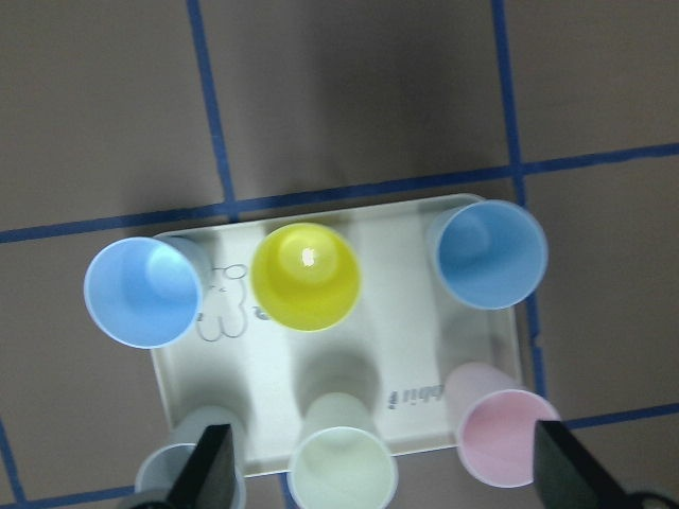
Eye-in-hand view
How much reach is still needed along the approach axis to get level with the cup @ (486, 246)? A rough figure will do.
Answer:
24 centimetres.
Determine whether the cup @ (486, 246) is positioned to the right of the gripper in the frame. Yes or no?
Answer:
Yes.
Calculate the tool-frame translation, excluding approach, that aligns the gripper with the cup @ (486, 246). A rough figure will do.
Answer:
10 centimetres right, 4 centimetres up.
